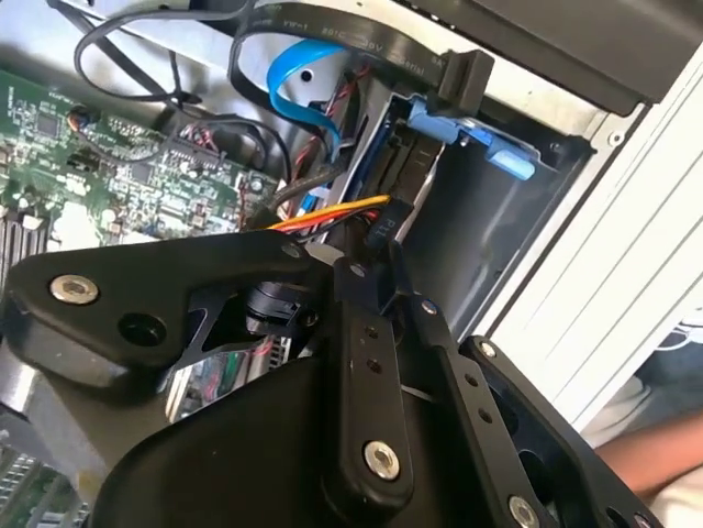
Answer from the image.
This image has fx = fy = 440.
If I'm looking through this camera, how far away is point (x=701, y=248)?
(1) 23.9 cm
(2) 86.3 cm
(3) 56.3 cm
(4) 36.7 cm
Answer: 4
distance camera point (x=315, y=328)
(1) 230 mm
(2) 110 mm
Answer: 2
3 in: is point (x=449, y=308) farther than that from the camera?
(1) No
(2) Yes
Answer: 2
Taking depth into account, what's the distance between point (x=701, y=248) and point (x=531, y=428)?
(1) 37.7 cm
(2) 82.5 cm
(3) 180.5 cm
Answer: 1
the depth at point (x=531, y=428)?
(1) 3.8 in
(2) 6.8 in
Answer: 1
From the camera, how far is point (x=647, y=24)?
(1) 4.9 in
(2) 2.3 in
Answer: 1
